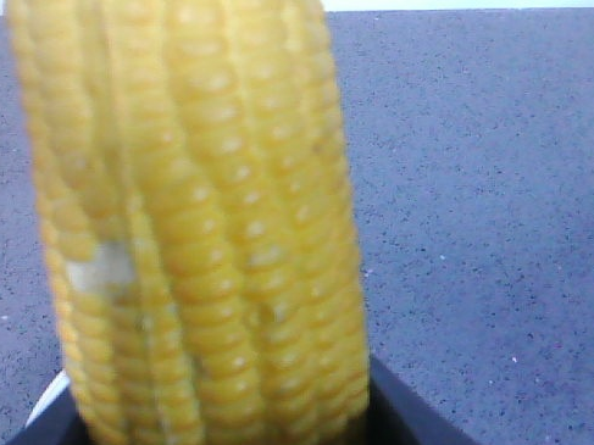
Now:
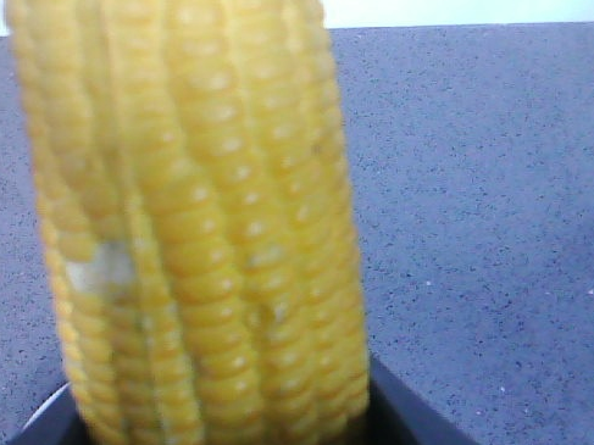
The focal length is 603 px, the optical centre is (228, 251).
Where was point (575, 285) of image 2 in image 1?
[587, 261]
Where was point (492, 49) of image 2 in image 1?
[507, 32]
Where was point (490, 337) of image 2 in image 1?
[503, 309]
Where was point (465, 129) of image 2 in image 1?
[480, 110]
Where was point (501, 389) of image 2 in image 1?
[513, 359]
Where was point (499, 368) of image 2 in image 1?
[511, 339]
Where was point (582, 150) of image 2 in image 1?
out of view
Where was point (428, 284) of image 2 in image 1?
[442, 258]
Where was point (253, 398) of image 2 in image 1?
moved
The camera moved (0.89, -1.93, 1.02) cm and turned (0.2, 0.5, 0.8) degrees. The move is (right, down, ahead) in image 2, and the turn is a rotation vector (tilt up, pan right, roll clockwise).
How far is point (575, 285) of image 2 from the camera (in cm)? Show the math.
In image 1: (587, 261)
Lens distortion: small
Corrected for the turn = (587, 261) rotated by (-0.2, -0.5, -0.8) degrees = (580, 258)
Disparity in y = 258 − 285 = -27 px
Pixels from centre = 258 − 251 = 7 px
Depth = (focal length × move down − pixels from centre × move ahead) / disparity = (603 × (-1.93) − 7 × 1.02) / (-27) = (-1163.79 − 7.14) / (-27) = -1170.93 / (-27) = 43.4 cm
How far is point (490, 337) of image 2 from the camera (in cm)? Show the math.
In image 1: (503, 309)
Lens distortion: small
Corrected for the turn = (503, 309) rotated by (-0.2, -0.5, -0.8) degrees = (498, 307)
Disparity in y = 307 − 337 = -30 px
Pixels from centre = 307 − 251 = 56 px
Depth = (focal length × move down − pixels from centre × move ahead) / disparity = (603 × (-1.93) − 56 × 1.02) / (-30) = (-1163.79 − 57.12) / (-30) = -1220.91 / (-30) = 40.7 cm
